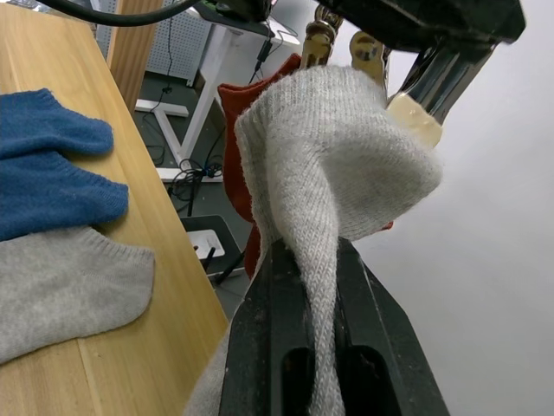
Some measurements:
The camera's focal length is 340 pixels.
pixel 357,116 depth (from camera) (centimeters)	8.1
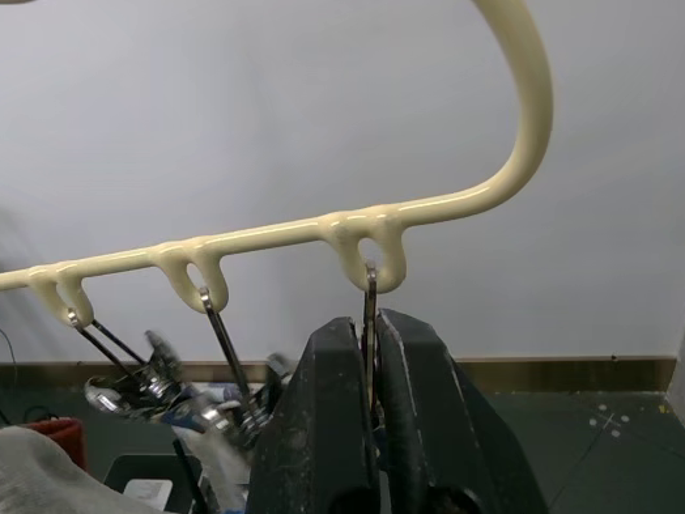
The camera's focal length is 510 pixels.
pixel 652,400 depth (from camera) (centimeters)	108.0
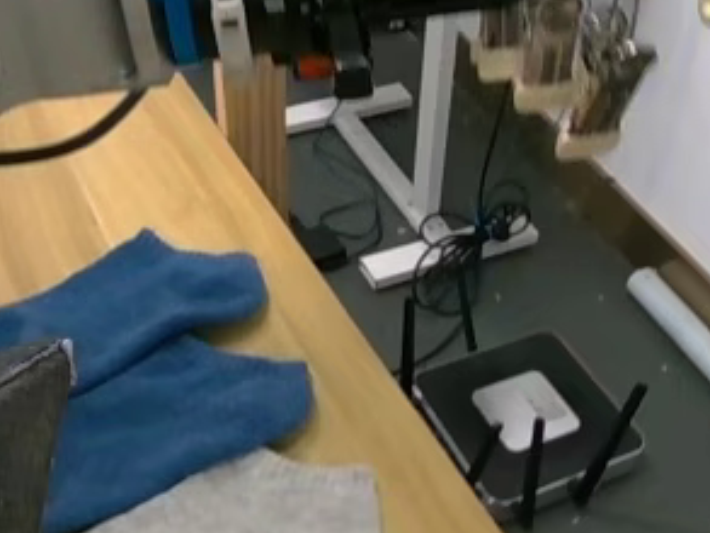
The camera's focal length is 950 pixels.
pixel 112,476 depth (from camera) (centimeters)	43.3
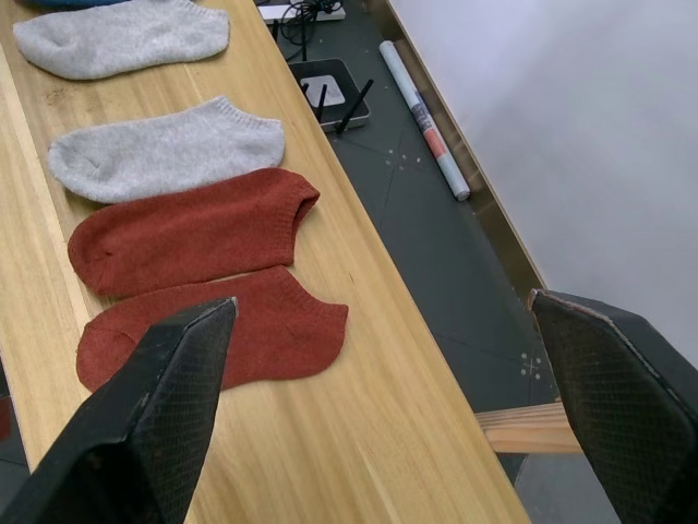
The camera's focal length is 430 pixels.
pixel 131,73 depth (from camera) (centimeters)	40.2
